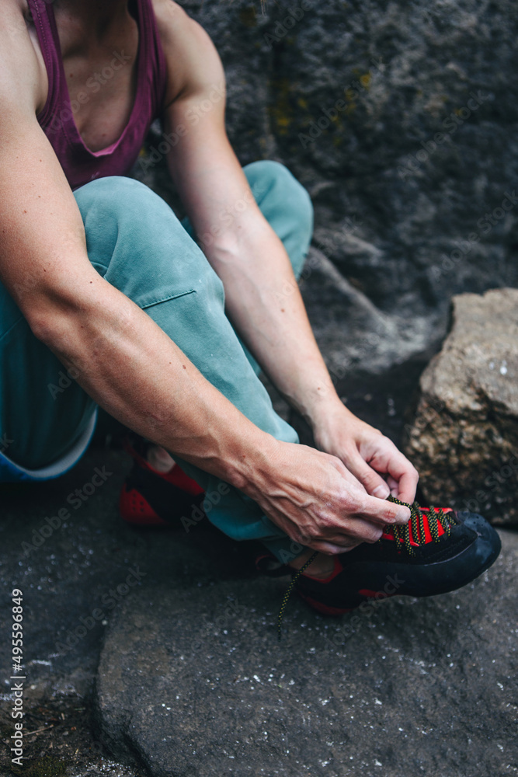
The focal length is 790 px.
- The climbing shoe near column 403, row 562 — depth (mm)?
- 813 mm
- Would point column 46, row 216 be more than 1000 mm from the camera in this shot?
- No
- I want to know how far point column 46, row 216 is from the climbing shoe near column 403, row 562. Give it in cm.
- 48.5 cm
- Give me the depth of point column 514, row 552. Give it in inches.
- 38.4 in
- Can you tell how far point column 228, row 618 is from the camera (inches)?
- 34.6 in
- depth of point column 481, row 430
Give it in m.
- 1.042 m
